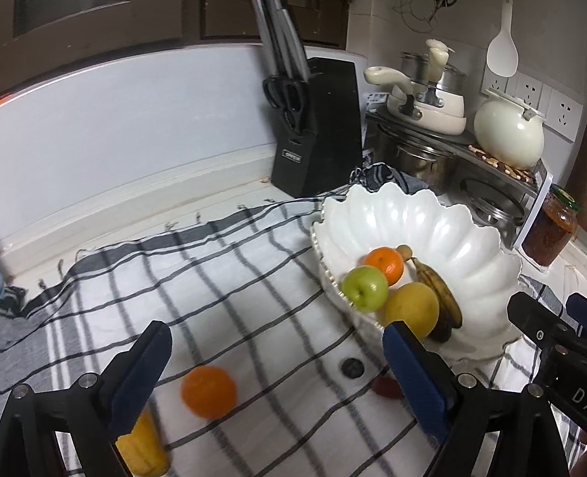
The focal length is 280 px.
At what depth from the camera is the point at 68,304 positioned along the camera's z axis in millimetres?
249

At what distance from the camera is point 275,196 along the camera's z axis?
46.4 cm

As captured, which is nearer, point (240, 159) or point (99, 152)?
point (99, 152)

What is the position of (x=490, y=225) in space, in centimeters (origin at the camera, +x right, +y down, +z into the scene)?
(41.4, -3.0, 47.4)

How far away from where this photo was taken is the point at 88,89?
0.803ft

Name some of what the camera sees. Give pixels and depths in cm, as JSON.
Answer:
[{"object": "yellow fruit", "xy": [143, 449], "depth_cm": 13.5}, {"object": "black knife block", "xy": [316, 130], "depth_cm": 38.8}, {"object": "dark berry-like fruit", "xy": [352, 368], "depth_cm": 22.7}, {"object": "white scalloped bowl", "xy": [415, 225], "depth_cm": 38.4}, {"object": "checked cloth", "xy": [235, 283], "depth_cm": 30.9}, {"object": "red fruit", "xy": [386, 386], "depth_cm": 21.2}]

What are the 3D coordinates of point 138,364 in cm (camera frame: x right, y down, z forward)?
(-4.9, 4.0, 7.2)

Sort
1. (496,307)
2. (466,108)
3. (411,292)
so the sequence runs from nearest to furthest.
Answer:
(411,292), (496,307), (466,108)

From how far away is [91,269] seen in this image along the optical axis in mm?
292

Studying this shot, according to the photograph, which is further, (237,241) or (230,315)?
(237,241)

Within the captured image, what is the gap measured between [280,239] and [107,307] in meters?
0.240

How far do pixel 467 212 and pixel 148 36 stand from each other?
52.7 cm

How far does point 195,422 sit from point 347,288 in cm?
18.8

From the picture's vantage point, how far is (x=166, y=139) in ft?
1.198

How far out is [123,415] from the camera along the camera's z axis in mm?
57

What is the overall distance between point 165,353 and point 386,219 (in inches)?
13.80

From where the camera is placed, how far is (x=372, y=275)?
0.258 metres

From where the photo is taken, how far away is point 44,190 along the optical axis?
0.874 ft
